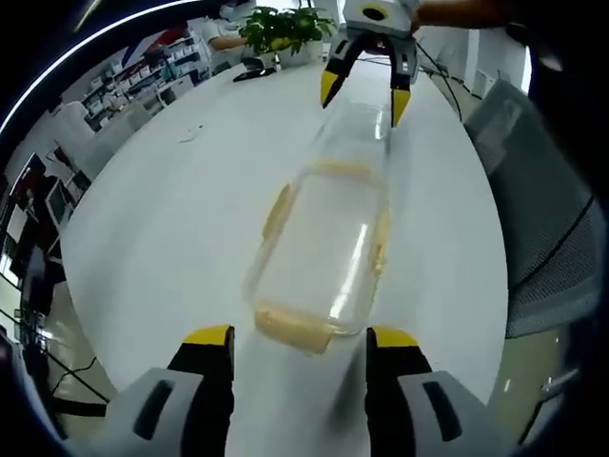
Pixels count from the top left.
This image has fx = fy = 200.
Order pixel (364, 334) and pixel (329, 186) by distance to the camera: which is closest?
Pixel (364, 334).
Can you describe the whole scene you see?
I see a white table in a bright indoor room, with a clear container with tan edge pieces lying on it. Another gripper with yellow-tipped jaws is at the far end of the table, near a green potted plant. There is a grey chair on the right and cluttered work areas in the background on the left.
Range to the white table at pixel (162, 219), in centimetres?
23.9 centimetres.
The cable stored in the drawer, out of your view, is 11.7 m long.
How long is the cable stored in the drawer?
11.7 m
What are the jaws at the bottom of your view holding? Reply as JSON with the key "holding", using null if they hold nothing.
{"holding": null}
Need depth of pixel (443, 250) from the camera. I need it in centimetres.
16.3 centimetres.
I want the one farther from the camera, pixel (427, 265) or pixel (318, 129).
Pixel (318, 129).
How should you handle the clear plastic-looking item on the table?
Grip it gently and keep it level.
